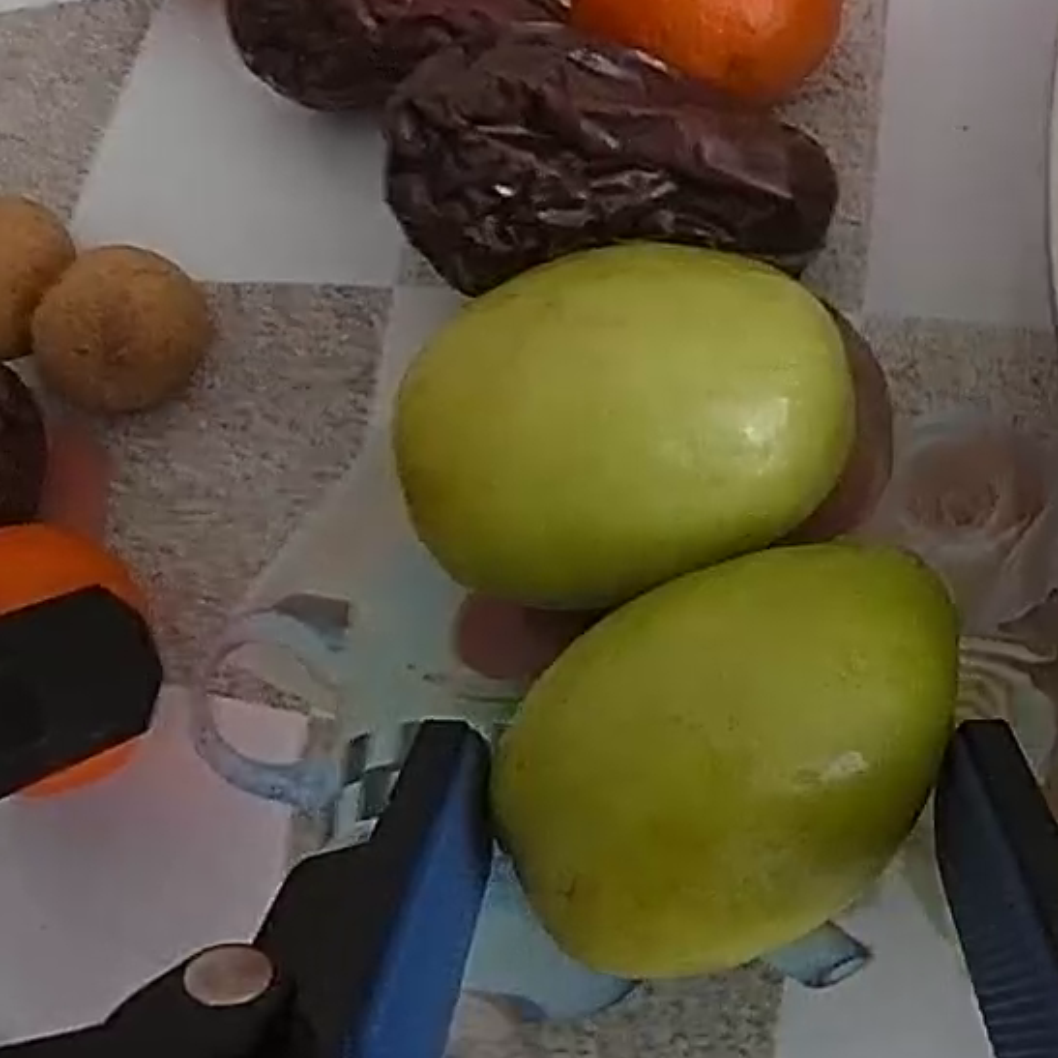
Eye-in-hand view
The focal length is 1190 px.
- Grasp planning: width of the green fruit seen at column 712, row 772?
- 5 cm.
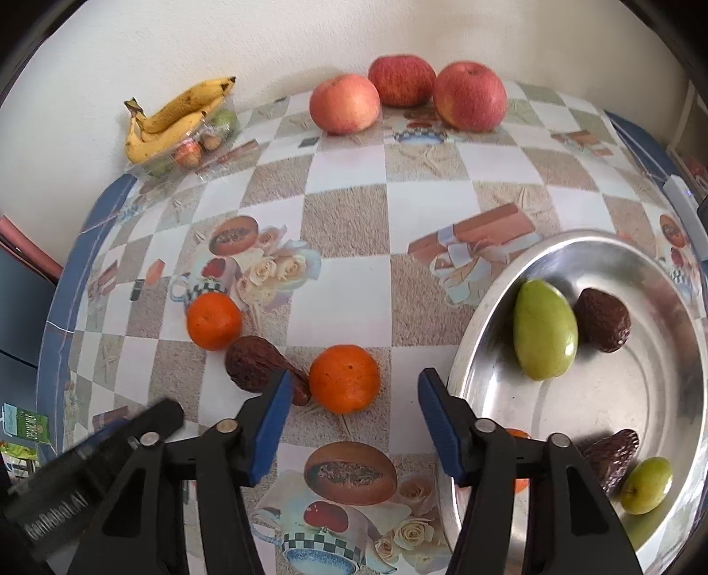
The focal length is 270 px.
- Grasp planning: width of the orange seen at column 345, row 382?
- 3 cm.
